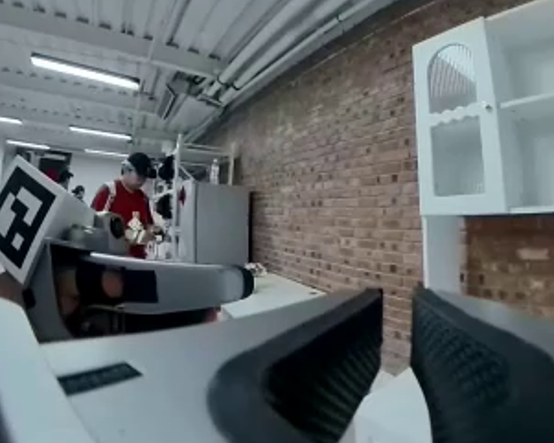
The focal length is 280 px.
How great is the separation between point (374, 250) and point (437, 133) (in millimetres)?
831

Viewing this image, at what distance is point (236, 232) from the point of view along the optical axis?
9.029 ft

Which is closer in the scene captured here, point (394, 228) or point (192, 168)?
point (394, 228)

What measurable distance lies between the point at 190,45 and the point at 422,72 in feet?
9.23

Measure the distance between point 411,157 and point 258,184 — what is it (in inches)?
68.74

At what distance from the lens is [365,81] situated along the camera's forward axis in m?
1.47

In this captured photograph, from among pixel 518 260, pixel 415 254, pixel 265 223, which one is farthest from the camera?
pixel 265 223

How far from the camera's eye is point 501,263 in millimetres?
848

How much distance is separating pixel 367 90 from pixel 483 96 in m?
0.96

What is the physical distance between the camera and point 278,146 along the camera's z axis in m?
2.40

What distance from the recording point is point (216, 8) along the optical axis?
81.75 inches

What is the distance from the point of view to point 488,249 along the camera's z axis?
2.922ft

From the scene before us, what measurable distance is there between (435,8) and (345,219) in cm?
132.5

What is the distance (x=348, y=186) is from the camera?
5.340 ft

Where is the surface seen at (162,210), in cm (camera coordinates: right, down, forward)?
(-128.1, -9.2, 333.3)

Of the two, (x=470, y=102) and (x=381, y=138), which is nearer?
(x=470, y=102)

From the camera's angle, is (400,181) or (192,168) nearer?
(400,181)

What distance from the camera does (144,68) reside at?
3.27 metres

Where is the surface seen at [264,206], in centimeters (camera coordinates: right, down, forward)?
(-11.7, -13.0, 263.7)

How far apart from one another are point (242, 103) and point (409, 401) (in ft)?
10.92

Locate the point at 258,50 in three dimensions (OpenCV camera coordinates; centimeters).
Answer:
(-24.9, -143.7, 221.7)

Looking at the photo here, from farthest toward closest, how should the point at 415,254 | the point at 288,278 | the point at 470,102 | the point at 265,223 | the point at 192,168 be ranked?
the point at 192,168, the point at 265,223, the point at 288,278, the point at 415,254, the point at 470,102

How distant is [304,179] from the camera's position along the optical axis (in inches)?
80.52
